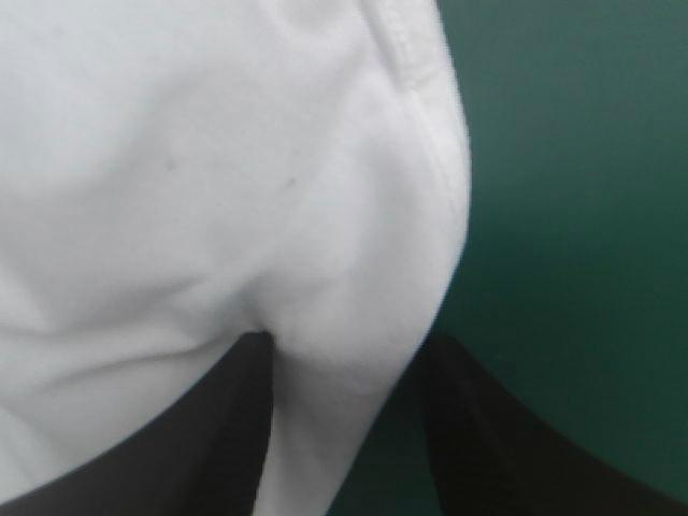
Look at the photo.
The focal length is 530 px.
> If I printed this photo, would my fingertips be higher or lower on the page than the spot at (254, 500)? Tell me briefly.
The fingertips are higher in the photo.
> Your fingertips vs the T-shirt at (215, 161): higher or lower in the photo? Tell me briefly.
In the photo, the fingertips appear lower than the T-shirt at (215, 161).
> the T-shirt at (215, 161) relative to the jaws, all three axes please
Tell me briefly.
Approximately 2.8 cm left, 4.8 cm up and 0.6 cm forward.
